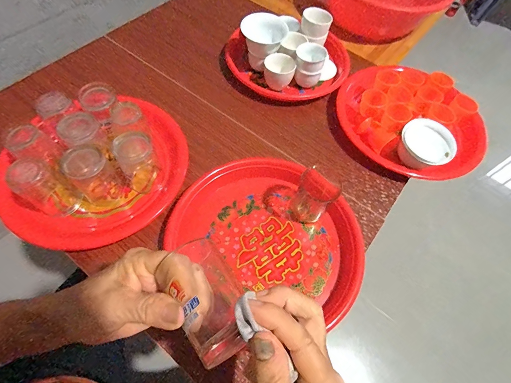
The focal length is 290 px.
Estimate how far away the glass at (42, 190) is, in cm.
37.6
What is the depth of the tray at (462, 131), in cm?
50.1
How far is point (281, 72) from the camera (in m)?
0.514
